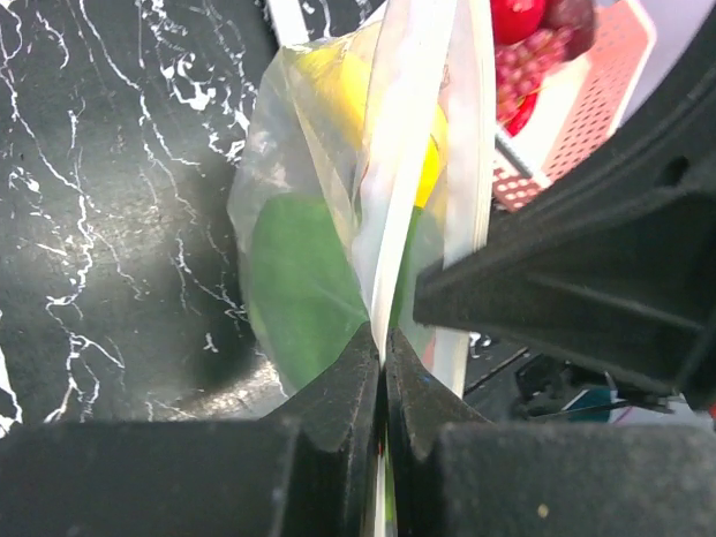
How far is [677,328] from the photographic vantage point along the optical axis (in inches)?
5.29

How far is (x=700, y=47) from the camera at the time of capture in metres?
0.12

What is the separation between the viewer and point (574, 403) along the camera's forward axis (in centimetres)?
57.0

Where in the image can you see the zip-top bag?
[301, 156]

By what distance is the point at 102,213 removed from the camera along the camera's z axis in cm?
37.2

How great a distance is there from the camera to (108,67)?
38.2 centimetres

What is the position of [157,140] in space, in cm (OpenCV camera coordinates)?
(-15.3, -9.9, 39.3)

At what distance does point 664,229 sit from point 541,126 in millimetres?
506

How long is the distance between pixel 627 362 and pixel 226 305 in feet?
1.06

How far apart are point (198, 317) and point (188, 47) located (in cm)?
21.7

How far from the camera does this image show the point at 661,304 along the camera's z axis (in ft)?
0.43

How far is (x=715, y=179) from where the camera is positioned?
0.348ft

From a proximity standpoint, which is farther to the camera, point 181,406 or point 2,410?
point 181,406

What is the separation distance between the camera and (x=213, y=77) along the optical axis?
1.371 ft

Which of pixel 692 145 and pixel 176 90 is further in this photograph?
pixel 176 90

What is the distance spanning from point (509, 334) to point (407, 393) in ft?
0.23

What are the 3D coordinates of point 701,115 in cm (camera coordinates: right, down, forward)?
(7.9, -3.5, 10.9)

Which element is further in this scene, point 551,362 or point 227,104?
point 551,362
